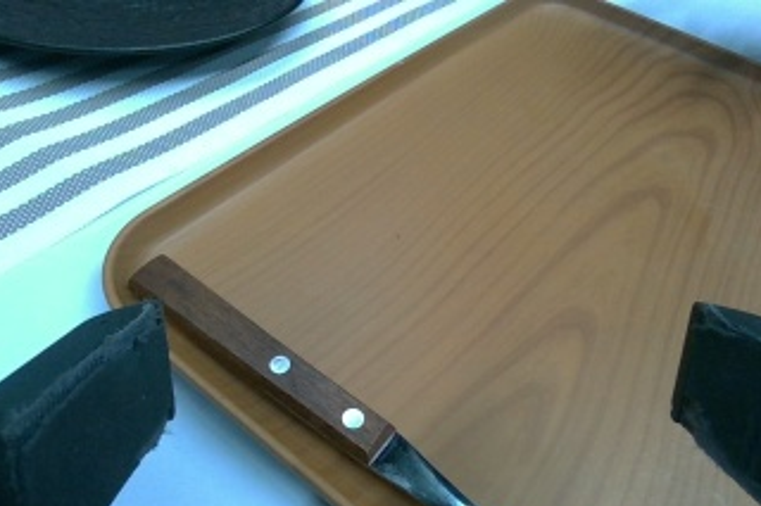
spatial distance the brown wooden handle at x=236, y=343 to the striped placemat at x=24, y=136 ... 149 mm.
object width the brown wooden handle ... 15 mm.
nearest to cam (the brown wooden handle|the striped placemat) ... The brown wooden handle.
